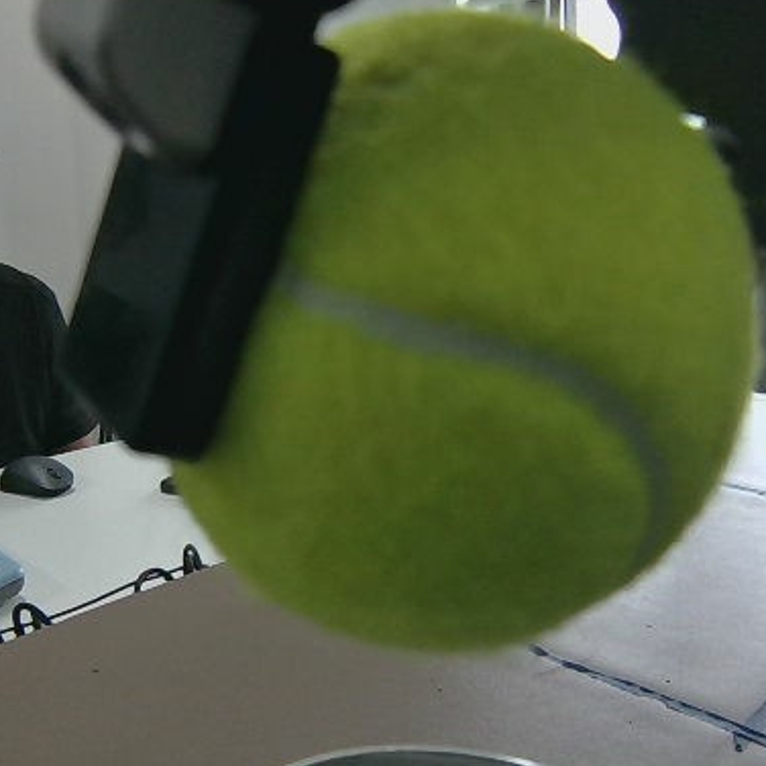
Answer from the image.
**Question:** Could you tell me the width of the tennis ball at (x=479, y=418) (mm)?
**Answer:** Roughly 70 mm.

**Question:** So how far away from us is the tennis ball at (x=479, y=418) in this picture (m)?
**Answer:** Roughly 0.120 m.

